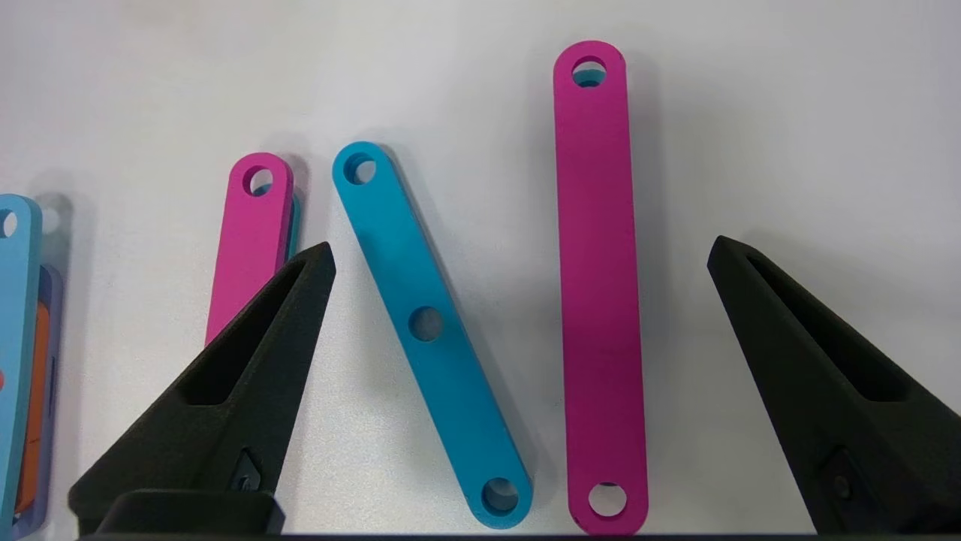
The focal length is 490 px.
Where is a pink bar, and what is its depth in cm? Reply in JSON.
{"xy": [591, 130], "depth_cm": 13.3}
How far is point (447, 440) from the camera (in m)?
0.133
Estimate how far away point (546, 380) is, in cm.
13.7
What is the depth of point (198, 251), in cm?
15.8
